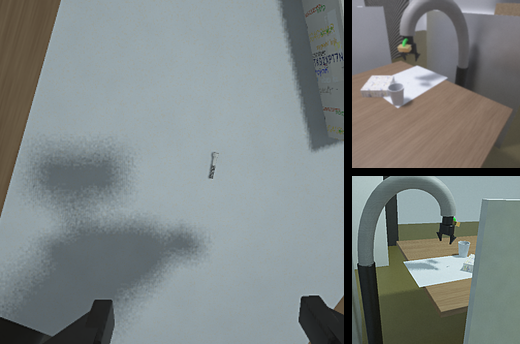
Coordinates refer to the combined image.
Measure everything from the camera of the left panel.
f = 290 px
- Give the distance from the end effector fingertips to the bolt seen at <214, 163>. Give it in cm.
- Something like 14cm.
